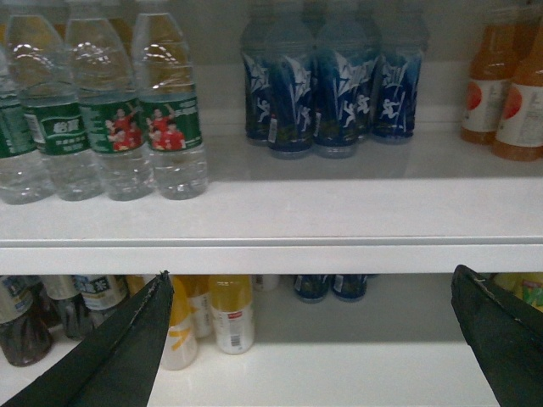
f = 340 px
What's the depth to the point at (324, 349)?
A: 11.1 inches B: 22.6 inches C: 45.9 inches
B
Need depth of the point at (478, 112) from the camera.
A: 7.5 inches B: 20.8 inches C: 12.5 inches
B
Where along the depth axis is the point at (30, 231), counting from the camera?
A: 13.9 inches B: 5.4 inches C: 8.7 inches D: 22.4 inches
A
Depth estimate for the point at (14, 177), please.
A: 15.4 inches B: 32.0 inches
A
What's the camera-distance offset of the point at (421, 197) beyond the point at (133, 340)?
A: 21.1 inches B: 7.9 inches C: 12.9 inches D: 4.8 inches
C
